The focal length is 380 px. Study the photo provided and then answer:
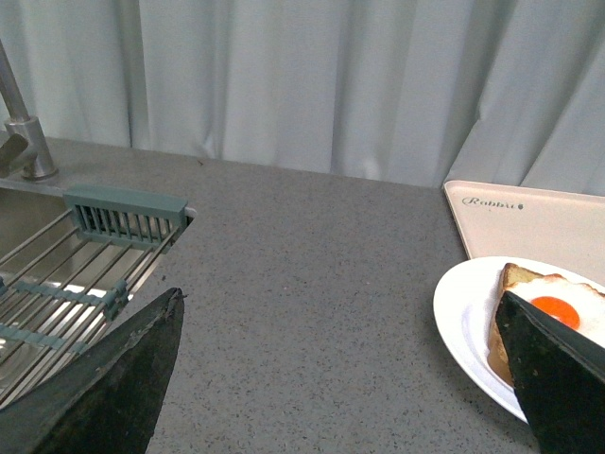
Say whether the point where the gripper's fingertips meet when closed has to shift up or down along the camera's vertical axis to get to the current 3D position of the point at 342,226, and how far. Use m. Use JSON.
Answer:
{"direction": "up", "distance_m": 0.030}

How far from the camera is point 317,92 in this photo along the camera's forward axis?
23.87 inches

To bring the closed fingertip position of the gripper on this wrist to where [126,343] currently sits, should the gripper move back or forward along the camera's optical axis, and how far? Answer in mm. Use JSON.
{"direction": "back", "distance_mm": 27}

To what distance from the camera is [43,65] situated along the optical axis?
66.7 centimetres

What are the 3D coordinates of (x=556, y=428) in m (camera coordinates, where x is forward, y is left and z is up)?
(0.078, -0.053, -0.041)

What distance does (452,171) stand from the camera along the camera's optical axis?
2.136 ft

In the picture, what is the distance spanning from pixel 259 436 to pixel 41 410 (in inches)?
10.39

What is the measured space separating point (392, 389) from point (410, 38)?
47.3 cm

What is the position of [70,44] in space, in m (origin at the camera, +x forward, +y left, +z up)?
(0.634, 0.394, 0.318)

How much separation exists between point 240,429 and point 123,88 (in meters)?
0.630

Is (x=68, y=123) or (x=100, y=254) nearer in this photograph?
(x=100, y=254)

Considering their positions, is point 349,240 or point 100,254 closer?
point 349,240

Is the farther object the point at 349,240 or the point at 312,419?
the point at 349,240

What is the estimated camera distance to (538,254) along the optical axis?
20.57 inches

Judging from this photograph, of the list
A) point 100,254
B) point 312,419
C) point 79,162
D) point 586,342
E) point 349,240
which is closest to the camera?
point 586,342

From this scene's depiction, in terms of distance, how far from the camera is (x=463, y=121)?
606 millimetres

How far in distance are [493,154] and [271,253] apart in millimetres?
416

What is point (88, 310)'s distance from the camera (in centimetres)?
46.7

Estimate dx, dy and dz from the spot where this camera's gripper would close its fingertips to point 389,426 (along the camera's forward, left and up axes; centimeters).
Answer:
(20.1, -6.2, -13.5)

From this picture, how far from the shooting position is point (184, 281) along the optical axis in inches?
17.07

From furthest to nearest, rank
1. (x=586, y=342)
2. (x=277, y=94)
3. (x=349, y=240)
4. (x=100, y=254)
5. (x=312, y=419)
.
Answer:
(x=277, y=94)
(x=100, y=254)
(x=349, y=240)
(x=312, y=419)
(x=586, y=342)

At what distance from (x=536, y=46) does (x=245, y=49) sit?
16.68 inches

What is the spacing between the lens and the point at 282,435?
0.956 feet

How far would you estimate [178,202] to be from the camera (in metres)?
0.570

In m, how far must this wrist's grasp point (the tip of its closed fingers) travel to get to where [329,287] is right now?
0.340

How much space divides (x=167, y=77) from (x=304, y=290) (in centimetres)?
45.6

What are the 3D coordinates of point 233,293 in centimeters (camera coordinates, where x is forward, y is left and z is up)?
(42.0, 7.6, -6.8)
